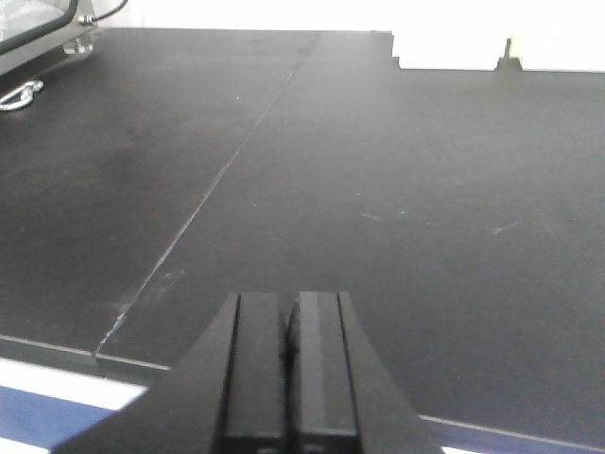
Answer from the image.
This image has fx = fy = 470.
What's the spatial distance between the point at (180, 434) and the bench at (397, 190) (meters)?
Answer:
0.356 m
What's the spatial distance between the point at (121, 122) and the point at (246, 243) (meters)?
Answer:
0.298 m
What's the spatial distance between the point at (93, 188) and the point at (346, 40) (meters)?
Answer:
0.541 m
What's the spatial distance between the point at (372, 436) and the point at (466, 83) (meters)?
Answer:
0.597 m
